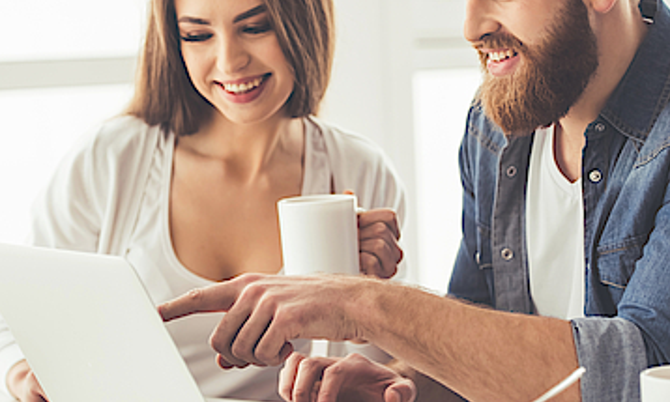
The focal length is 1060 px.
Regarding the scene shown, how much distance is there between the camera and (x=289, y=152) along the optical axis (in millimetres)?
1965

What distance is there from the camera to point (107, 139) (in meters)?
1.84

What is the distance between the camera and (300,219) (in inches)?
49.2

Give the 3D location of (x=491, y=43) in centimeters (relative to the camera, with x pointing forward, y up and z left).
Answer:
(149, 22, -22)

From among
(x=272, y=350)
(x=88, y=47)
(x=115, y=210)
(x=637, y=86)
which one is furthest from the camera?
(x=88, y=47)

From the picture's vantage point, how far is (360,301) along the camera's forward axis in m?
1.10

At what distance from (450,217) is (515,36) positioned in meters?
1.39

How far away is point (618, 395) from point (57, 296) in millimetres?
586

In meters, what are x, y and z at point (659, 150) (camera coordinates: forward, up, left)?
(1.33, 0.06, -0.41)

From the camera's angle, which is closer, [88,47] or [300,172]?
[300,172]

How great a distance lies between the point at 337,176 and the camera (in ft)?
6.32

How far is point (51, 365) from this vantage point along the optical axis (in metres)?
1.19

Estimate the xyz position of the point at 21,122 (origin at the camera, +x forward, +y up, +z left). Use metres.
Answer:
(2.43, 0.18, 0.72)

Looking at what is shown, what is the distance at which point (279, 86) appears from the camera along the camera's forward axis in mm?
1838

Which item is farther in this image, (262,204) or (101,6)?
(101,6)

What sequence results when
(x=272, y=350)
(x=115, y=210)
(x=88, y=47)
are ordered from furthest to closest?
(x=88, y=47) > (x=115, y=210) > (x=272, y=350)

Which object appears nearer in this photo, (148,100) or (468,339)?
(468,339)

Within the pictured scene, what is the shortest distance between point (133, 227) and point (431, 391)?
62 cm

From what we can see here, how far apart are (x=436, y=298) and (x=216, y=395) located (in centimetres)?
71

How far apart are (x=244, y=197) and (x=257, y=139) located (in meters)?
0.13

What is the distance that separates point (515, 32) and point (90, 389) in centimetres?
75

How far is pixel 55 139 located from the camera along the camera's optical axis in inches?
97.5

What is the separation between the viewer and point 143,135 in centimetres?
187
